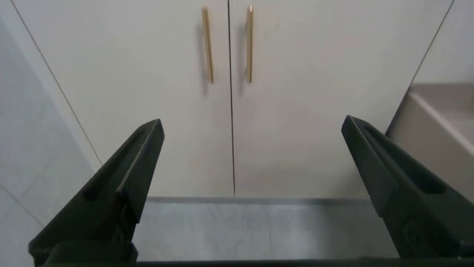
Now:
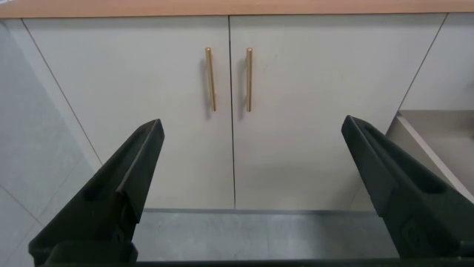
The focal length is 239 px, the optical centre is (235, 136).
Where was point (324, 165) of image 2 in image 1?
[329, 147]
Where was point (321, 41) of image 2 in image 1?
[329, 1]
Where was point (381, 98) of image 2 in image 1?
[392, 70]
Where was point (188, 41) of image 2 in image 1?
[183, 2]
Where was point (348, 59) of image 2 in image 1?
[358, 24]
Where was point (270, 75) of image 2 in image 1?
[273, 42]
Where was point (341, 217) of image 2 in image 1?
[346, 207]
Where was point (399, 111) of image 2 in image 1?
[411, 87]
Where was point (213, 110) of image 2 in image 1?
[211, 83]
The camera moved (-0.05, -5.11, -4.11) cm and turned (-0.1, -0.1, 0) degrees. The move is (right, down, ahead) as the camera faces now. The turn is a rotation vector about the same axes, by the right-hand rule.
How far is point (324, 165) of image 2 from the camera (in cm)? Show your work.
Same point in image 1: (329, 147)
Lens distortion: small
With the camera's turn undone = (329, 147) rotated by (0.1, 0.1, 0) degrees = (329, 147)
Parallax in y = 147 - 165 = -18 px
Pixels from centre = 147 - 136 = 11 px
Depth = (focal length * move down - pixels from centre * move ahead) / parallax = (239 * (-5.11) - 11 * (-4.11)) / (-18) = (-1221.29 - (-45.21)) / (-18) = -1176.08 / (-18) = 65.3 cm
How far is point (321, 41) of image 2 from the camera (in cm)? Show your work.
Same point in image 1: (329, 1)
Lens distortion: small
With the camera's turn undone = (329, 1) rotated by (0.1, 0.1, 0) degrees = (330, 0)
Parallax in y = 0 - 41 = -41 px
Pixels from centre = 0 - 136 = -136 px
Depth = (focal length * move down - pixels from centre * move ahead) / parallax = (239 * (-5.11) - (-136) * (-4.11)) / (-41) = (-1221.29 - 558.96) / (-41) = -1780.25 / (-41) = 43.4 cm
